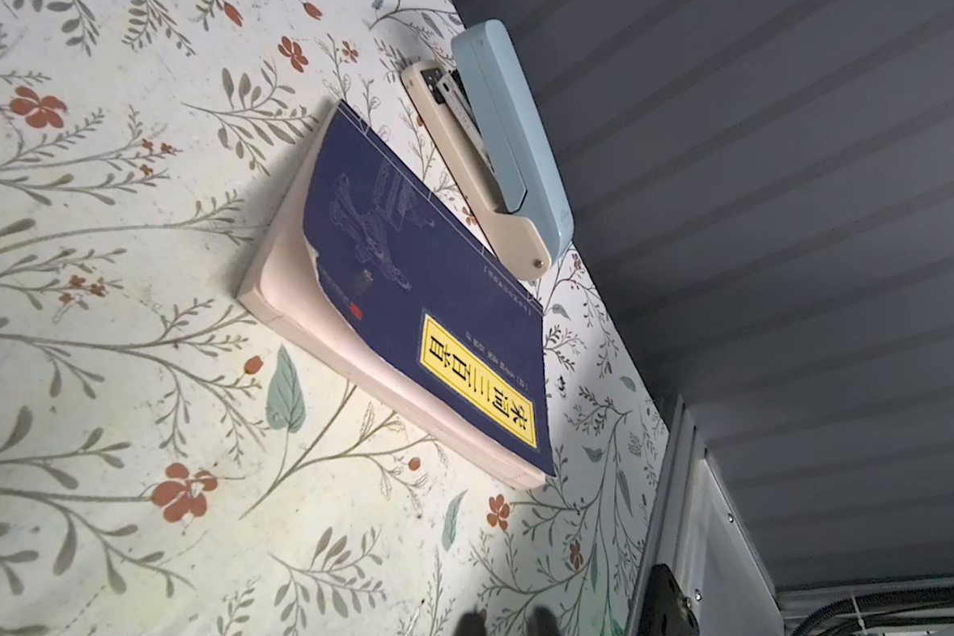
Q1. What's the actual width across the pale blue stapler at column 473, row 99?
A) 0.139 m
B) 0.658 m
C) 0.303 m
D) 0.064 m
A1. D)

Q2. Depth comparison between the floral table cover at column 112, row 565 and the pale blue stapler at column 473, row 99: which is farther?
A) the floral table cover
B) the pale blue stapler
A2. B)

